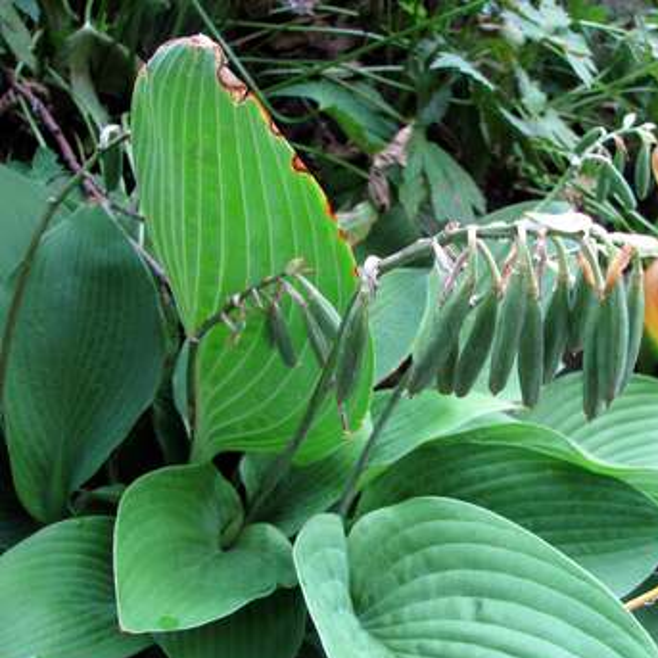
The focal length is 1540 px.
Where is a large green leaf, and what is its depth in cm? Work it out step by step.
Position in the image: (236, 244)
Endpoints: (183, 41), (302, 451)
Apparent span = sqrt((302 - 183)^2 + (451 - 41)^2) = 427 px
Actual span ≈ 13.9 cm
Depth = focal length * actual span / apparent span = 1540 * 13.9 / 427 = 50.1 cm
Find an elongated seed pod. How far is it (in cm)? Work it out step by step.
Position in the image: (509, 329)
Endpoints: (495, 392), (524, 248)
Apparent span = sqrt((524 - 495)^2 + (392 - 248)^2) = 147 px
Actual span ≈ 4.5 cm
Depth = focal length * actual span / apparent span = 1540 * 4.5 / 147 = 47.1 cm
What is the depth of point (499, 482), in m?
0.56
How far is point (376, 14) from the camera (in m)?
0.83
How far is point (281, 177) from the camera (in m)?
0.49
